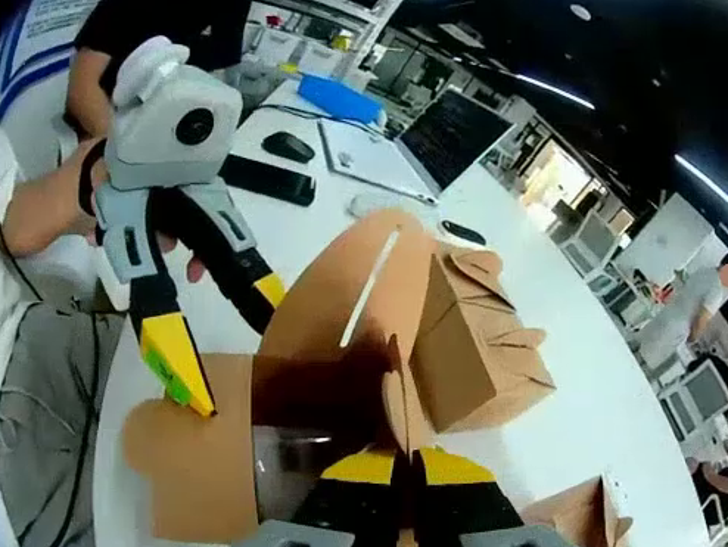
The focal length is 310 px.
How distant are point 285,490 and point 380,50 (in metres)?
6.19

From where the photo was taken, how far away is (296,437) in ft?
0.63

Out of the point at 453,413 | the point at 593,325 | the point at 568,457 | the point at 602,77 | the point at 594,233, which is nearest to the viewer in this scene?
the point at 453,413

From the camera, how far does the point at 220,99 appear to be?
0.443 ft

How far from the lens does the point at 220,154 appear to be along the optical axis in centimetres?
16.8

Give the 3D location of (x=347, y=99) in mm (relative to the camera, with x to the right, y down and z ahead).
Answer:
(-77, -604, 959)

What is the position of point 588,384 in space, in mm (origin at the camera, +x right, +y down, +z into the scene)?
(399, 194, 424)

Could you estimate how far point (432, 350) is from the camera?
0.28 meters

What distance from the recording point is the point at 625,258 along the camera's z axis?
342.4cm

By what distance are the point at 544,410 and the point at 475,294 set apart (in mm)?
210

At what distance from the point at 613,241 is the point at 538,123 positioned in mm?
3496

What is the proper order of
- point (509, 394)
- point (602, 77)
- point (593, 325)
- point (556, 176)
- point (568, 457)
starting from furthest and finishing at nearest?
point (556, 176) → point (602, 77) → point (593, 325) → point (568, 457) → point (509, 394)

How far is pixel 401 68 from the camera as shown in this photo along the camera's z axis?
477.7cm

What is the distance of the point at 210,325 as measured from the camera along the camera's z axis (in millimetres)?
236

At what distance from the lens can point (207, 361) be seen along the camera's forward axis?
13.8 centimetres

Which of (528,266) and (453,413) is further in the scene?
(528,266)

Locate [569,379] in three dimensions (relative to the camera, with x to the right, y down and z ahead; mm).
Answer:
(336, 172, 409)

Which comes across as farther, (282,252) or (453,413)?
(282,252)

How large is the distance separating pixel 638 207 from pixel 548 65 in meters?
2.73

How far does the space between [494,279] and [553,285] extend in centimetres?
51.3

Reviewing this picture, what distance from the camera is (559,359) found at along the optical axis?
43.8 cm

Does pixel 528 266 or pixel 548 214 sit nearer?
pixel 528 266

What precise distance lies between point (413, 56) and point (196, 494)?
20.061 ft
